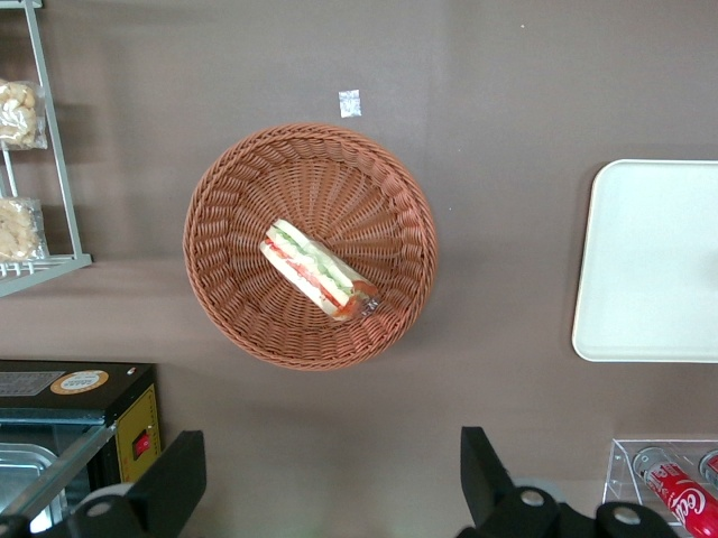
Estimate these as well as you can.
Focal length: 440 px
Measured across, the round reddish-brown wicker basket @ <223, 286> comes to 29.4 cm.
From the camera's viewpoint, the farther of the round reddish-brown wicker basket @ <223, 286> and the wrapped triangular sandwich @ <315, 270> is the round reddish-brown wicker basket.
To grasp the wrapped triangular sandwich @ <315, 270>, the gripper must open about 5.3 cm.
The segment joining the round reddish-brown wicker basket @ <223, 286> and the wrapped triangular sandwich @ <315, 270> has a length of 14.5 cm.
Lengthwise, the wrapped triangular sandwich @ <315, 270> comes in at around 16.6 cm.
